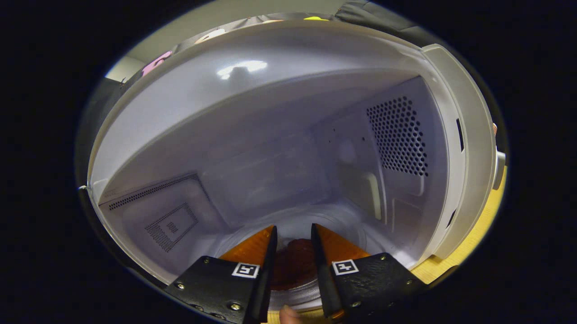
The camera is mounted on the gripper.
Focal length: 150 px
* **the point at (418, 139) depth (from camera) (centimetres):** 7.3
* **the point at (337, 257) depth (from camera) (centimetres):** 7.1
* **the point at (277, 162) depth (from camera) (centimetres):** 25.7
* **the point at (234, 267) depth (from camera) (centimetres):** 5.7
